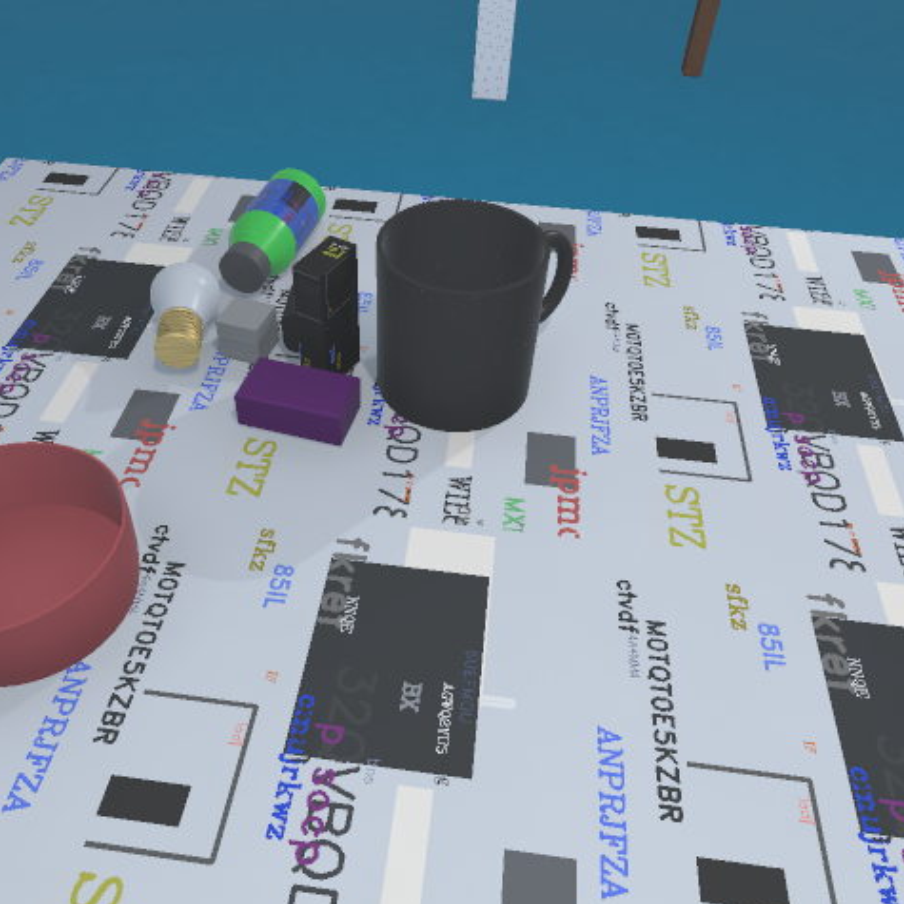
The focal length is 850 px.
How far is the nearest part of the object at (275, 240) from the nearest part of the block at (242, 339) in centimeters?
approx. 3cm

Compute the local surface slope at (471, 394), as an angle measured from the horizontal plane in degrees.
approx. 90 degrees

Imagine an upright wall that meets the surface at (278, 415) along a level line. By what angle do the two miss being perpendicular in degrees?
approx. 89 degrees

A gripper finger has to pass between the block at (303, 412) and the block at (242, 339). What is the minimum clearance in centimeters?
approx. 2cm

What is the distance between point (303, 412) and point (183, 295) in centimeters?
approx. 11cm

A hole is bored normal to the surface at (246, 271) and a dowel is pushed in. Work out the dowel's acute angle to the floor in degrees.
approx. 1 degree

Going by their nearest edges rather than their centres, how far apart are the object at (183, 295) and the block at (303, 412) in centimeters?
approx. 4cm

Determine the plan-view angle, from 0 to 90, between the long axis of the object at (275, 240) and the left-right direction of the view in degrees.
approx. 76 degrees

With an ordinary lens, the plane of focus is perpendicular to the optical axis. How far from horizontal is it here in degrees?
approx. 44 degrees

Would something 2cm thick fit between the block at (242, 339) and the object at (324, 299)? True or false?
true

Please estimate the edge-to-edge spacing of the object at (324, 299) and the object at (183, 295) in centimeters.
approx. 6cm

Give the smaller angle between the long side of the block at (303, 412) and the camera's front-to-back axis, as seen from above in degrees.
approx. 79 degrees

